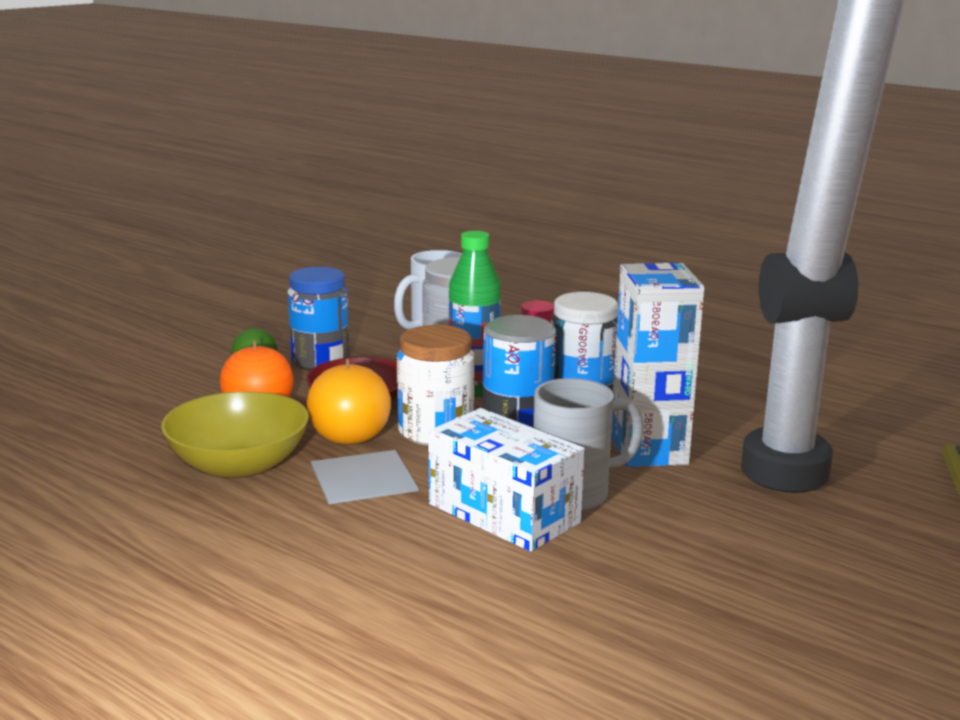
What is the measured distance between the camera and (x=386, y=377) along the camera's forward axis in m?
1.322

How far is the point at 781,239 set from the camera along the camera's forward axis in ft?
6.313

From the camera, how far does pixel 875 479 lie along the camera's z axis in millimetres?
1130

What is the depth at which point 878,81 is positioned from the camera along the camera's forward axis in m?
0.936

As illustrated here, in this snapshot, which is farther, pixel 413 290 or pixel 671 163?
pixel 671 163

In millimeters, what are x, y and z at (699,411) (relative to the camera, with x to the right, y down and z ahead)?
(240, 56, 1275)

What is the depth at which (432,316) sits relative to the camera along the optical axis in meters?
1.341

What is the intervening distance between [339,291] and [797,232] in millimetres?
549

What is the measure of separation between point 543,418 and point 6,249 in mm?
1130

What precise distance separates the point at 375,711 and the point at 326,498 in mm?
309

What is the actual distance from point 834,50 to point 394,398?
58.0cm

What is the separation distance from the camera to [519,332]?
1182 mm

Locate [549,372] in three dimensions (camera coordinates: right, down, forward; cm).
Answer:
(7.1, 1.3, 119.8)

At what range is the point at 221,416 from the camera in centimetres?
118.5

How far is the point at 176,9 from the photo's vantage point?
5.483 metres

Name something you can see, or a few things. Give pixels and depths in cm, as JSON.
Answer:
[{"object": "bowl", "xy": [235, 430], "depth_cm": 118.4}, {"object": "can", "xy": [516, 365], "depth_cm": 117.7}]

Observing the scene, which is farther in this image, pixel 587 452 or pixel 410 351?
pixel 410 351

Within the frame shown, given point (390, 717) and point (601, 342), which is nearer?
point (390, 717)
